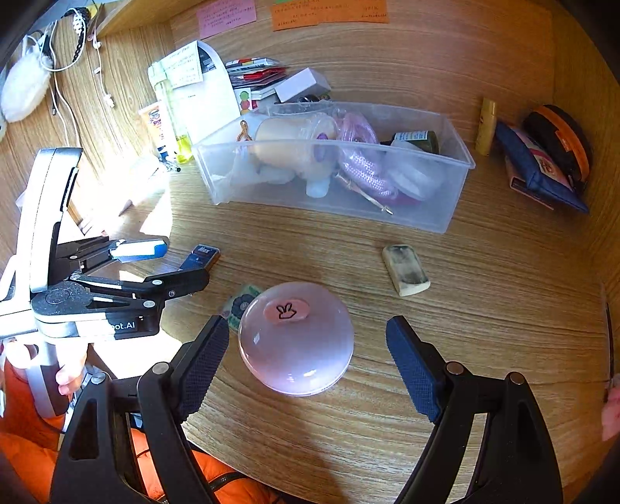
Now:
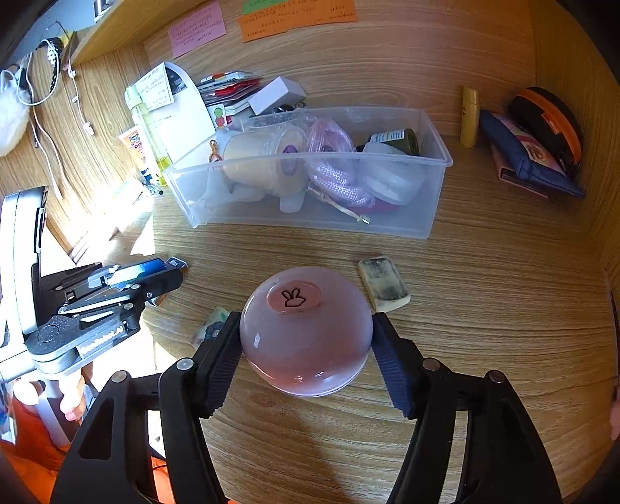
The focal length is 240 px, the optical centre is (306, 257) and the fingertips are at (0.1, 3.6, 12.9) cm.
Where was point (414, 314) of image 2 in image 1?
[432, 299]
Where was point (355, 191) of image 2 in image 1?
[382, 183]
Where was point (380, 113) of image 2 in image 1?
[404, 114]
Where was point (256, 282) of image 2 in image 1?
[282, 261]
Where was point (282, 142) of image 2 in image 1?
[318, 129]
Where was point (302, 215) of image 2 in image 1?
[328, 201]
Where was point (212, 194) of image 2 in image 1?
[238, 173]
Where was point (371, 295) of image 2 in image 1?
[394, 278]
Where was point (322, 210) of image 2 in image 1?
[348, 198]
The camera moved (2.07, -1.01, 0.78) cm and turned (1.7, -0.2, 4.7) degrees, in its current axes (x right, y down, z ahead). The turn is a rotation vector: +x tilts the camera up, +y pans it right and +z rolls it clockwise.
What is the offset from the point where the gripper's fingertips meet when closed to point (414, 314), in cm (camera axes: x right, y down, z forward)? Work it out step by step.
Same point in image 1: (432, 299)
Lens distortion: too large to triangulate
Depth by eye: about 13.9 cm
Right of the camera: about 6.9 cm
Down from the camera: about 3.6 cm
From the fingertips = (right, down, depth) - fingertips = (6.9, 3.6, 13.9) - (0.1, 3.6, 12.9) = (6.8, 0.0, 1.0) cm
Between the fingers? no
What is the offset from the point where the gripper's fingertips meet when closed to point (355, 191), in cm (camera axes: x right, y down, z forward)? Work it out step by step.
Same point in image 1: (382, 183)
Lens distortion: too large to triangulate
Depth by eye: about 16.8 cm
Right of the camera: about 3.6 cm
Down from the camera: about -4.8 cm
From the fingertips = (right, down, depth) - fingertips = (3.6, -4.8, 16.8) - (0.1, 3.6, 12.9) = (3.5, -8.4, 3.9) cm
Between the fingers? no
